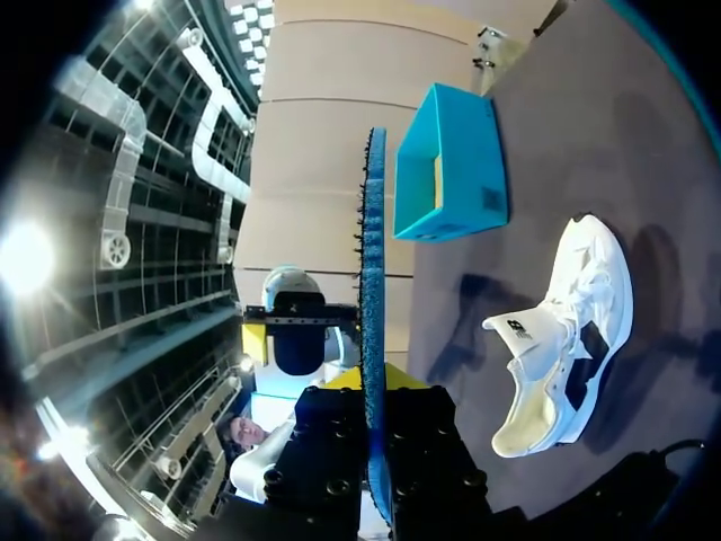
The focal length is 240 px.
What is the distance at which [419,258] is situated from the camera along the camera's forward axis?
89.9 cm

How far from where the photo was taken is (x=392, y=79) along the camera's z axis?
1443 mm

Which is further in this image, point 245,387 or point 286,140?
point 245,387

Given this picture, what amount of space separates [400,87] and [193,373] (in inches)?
301.54

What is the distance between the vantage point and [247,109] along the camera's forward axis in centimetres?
480.6

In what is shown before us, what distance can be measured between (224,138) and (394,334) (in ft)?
21.497

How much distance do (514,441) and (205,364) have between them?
7920 mm

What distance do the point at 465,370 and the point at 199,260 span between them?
712.3 cm

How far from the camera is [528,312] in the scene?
6.99 inches

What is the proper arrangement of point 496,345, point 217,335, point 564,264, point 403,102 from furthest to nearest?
point 217,335 > point 403,102 > point 496,345 > point 564,264

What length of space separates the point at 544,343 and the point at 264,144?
6.832ft

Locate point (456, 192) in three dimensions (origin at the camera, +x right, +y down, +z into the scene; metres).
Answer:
(0.134, -0.142, 0.363)

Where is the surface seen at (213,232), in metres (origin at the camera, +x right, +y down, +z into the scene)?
(-4.777, -1.304, 5.680)

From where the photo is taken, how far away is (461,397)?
0.506 m

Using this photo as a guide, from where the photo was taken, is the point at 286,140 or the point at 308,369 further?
the point at 286,140

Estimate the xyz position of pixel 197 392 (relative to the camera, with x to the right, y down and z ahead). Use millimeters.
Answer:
(-5210, 3369, 4829)

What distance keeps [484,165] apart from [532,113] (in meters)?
0.145

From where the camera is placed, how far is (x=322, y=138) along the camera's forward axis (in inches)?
63.72

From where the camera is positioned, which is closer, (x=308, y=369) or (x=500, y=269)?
(x=308, y=369)

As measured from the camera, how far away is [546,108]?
9.15 inches

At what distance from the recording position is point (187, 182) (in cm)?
413.3

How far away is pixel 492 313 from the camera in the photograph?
1.401 ft

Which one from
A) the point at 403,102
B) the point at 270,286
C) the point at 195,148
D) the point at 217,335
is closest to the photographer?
the point at 270,286
